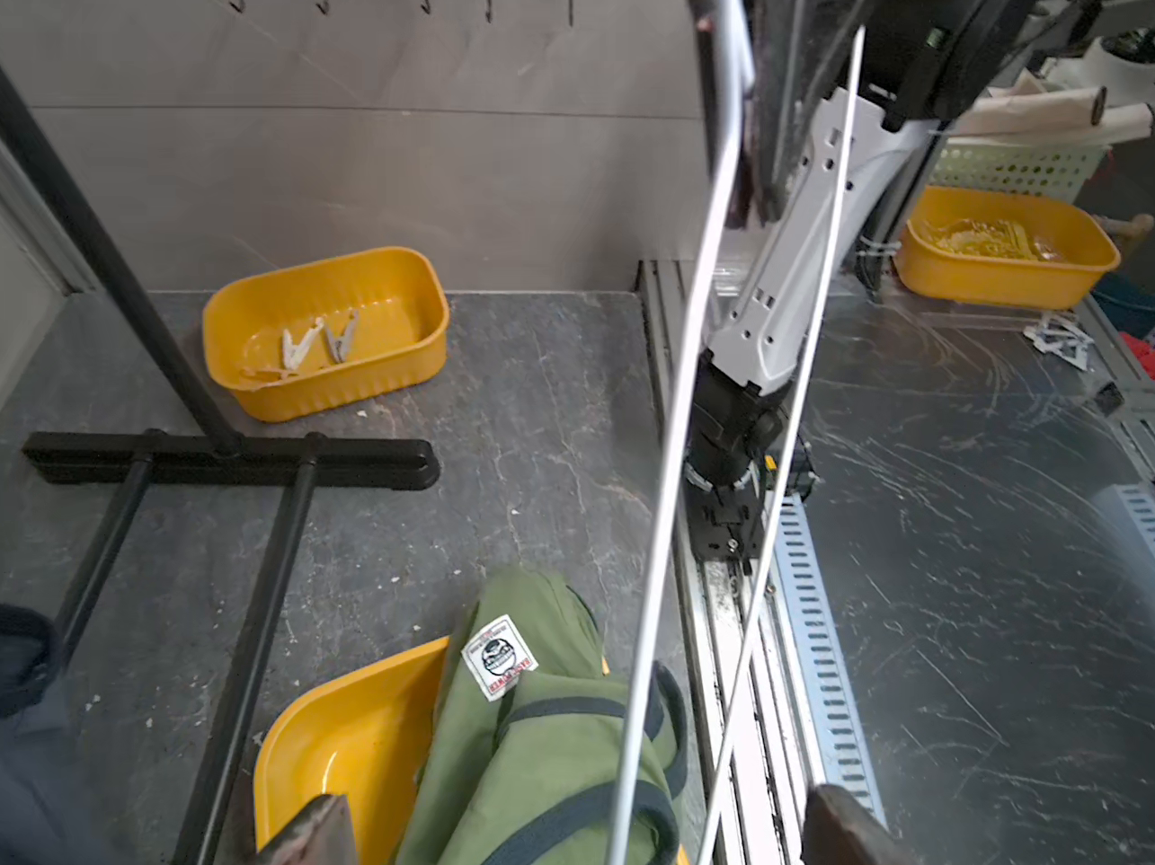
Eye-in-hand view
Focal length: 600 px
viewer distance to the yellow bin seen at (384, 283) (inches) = 28.7
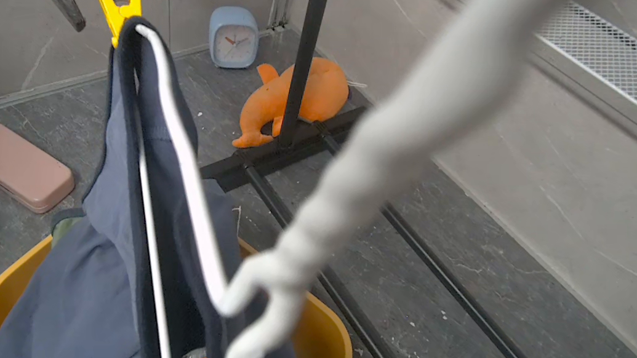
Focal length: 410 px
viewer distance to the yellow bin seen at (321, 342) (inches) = 19.1
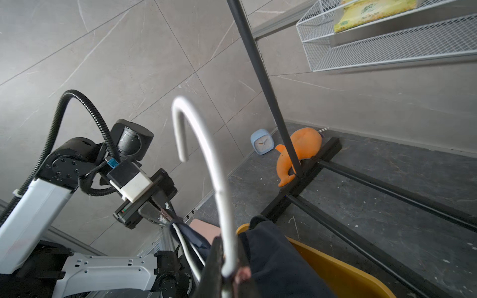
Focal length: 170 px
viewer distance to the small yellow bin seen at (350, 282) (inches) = 12.9
